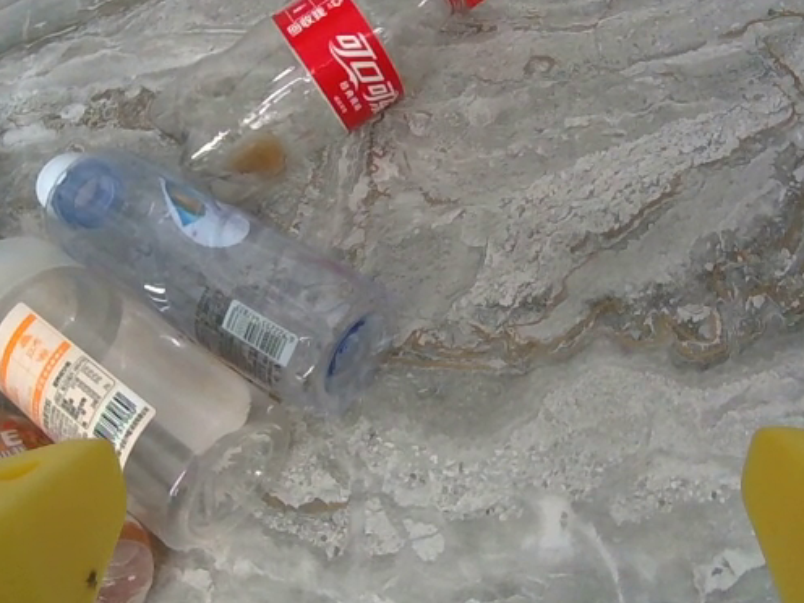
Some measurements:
(1) Which way would a fan aimed from the red-labelled bottle at pixel (336, 57) at the white-capped bottle at pixel (76, 352) push the air, left or right as seen by the camera?
Solution: Left
(2) Pulling the white-capped bottle at pixel (76, 352) toward the side edge of the photo it's farthest from: right or left?
Solution: Right
